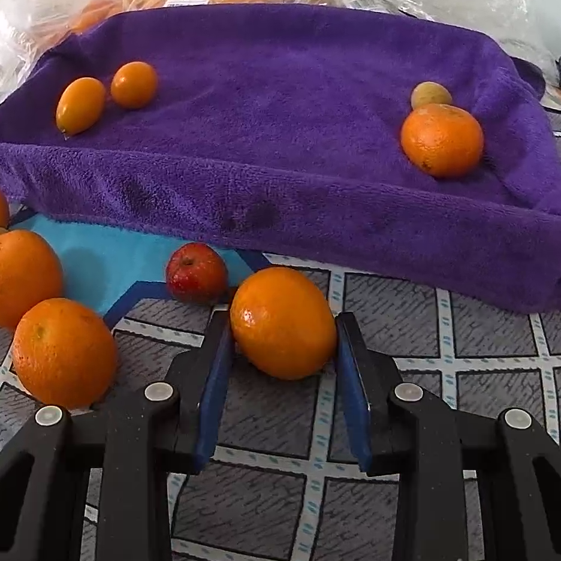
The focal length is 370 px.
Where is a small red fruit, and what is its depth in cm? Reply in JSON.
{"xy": [194, 270], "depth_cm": 12.6}
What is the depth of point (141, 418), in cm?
6.6
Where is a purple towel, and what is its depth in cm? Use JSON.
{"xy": [268, 138], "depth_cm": 19.2}
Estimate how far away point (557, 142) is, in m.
0.19
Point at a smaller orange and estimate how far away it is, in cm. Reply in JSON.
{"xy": [134, 81], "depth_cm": 20.5}
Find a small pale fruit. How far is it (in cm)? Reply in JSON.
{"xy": [427, 92], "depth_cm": 19.0}
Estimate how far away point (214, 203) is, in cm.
13.7
